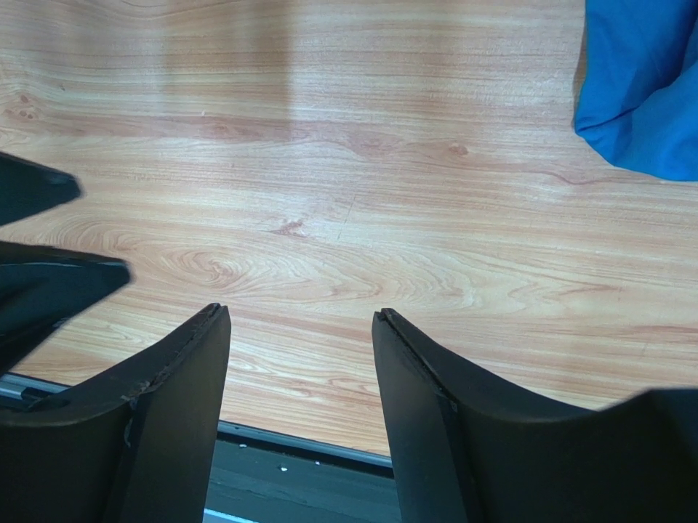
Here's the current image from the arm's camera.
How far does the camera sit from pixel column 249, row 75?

About 253 mm.

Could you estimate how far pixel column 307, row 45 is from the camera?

About 240 mm.

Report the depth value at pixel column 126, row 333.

About 383 mm.

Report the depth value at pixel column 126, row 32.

About 252 mm.

